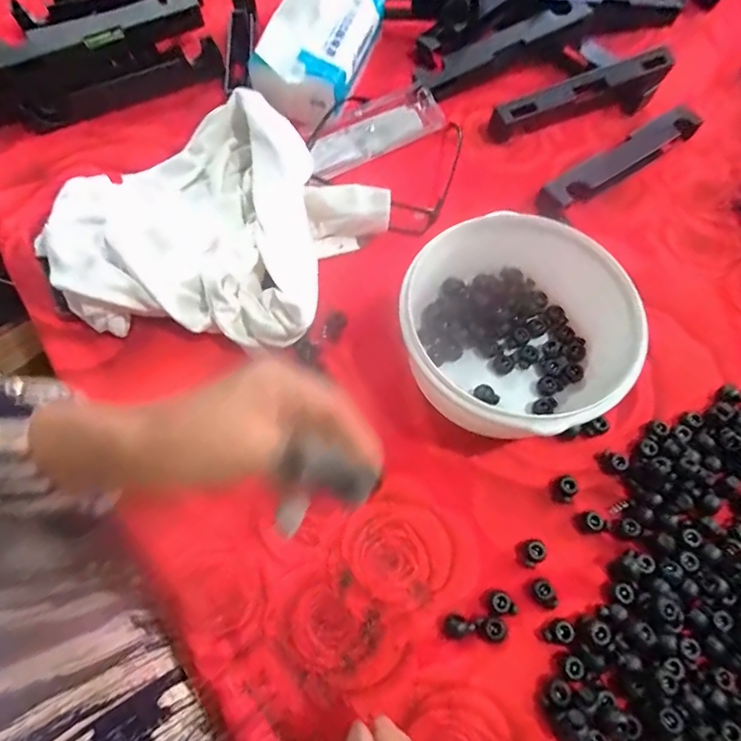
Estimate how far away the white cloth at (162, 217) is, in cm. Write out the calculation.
Opposite edges: (34, 248), (316, 248)
True size ≈ 23.8 cm
Size in pixels = 316 - 34 = 282 px
Focal length ≈ 490 px
Distance = focal length × true size / size in pixels = 490 × 23.8 / 282 = 41.4 cm
